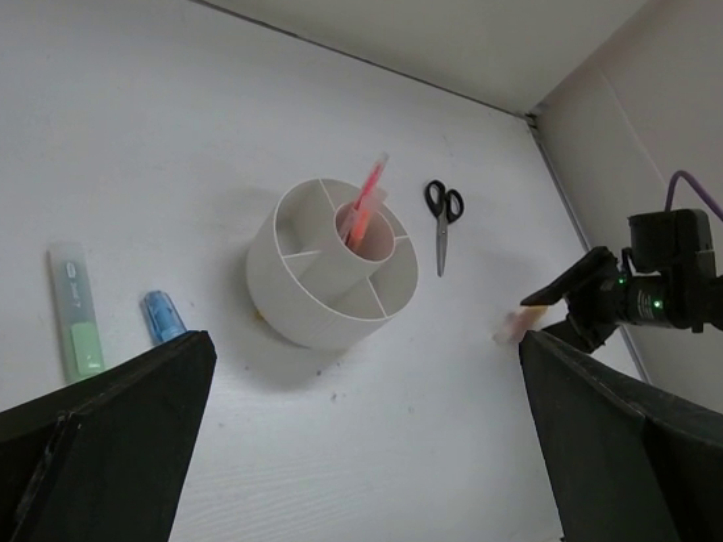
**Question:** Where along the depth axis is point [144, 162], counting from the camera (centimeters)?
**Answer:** Its depth is about 50.4 cm.

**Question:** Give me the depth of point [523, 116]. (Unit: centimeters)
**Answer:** Somewhere near 102.1 cm.

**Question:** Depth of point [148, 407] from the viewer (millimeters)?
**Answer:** Point [148, 407] sits about 111 mm away.

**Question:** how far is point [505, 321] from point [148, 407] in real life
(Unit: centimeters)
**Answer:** roughly 60.7 cm

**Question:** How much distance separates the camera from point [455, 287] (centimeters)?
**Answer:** It's about 65.2 cm away.

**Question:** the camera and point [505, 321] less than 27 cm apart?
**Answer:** Nope.

